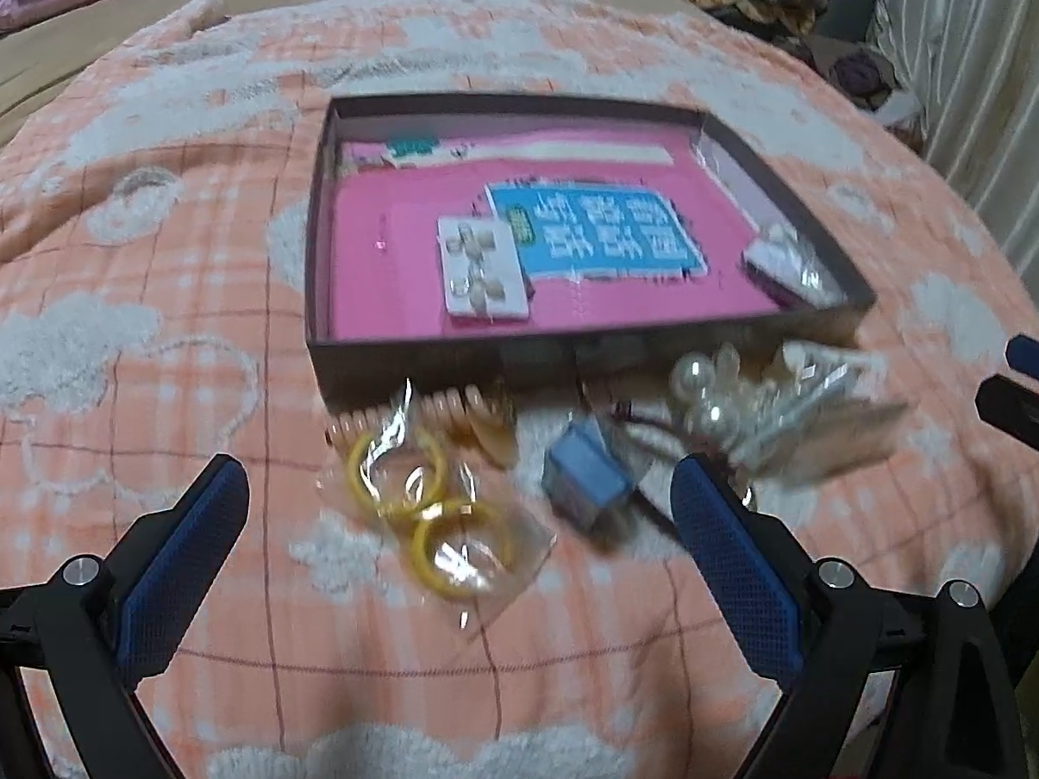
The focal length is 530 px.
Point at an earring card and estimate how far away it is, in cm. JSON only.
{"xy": [481, 274], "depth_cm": 25.9}
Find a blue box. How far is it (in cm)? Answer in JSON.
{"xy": [583, 481], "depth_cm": 16.8}
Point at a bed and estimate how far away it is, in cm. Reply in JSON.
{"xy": [113, 252], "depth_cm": 28.4}
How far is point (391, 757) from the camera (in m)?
0.136
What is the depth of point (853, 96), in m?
1.144
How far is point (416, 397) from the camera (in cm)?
20.3
